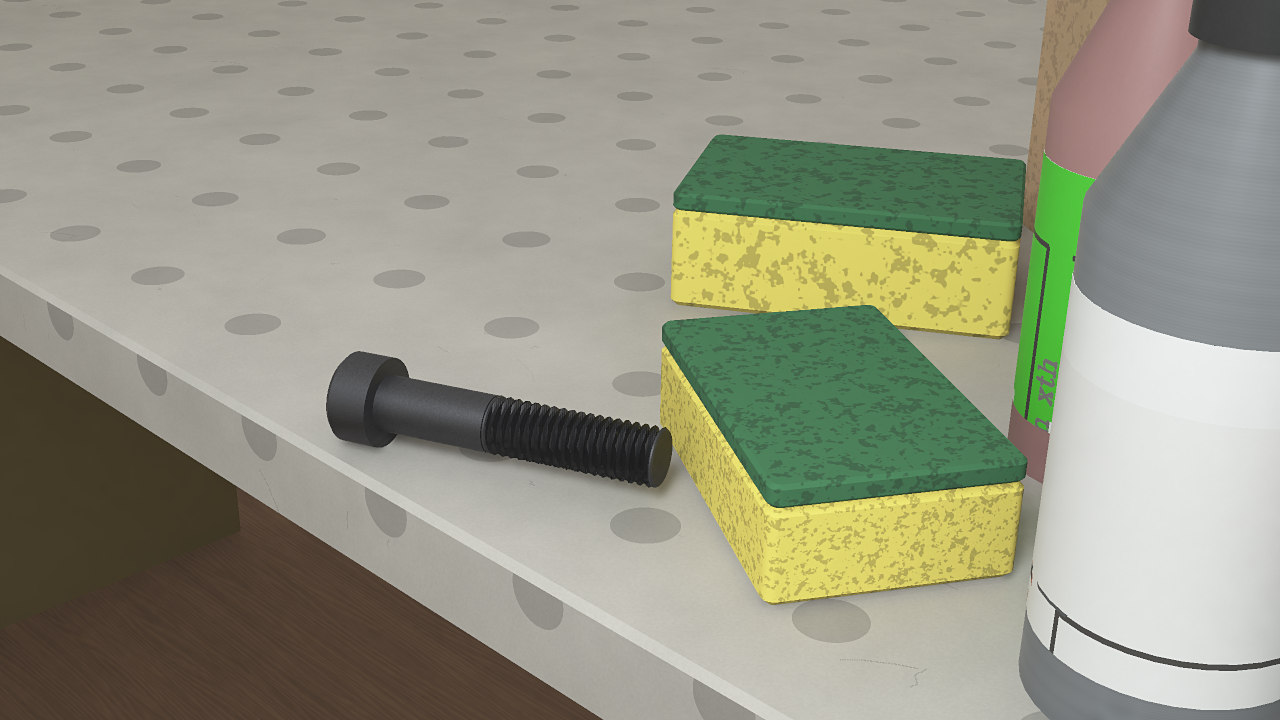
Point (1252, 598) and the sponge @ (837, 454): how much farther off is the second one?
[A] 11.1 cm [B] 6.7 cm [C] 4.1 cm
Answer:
B
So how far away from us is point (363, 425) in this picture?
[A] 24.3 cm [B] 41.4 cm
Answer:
B
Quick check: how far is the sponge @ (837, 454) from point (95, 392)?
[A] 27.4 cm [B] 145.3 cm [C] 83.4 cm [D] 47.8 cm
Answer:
A
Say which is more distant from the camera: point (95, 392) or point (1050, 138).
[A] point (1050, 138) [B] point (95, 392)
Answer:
B
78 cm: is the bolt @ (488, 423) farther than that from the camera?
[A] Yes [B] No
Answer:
B
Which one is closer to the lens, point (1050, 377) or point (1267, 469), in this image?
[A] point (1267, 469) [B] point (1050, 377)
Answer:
A
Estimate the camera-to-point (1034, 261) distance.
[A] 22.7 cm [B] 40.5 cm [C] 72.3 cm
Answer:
B
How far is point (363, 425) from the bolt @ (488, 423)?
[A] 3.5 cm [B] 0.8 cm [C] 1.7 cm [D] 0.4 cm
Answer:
A
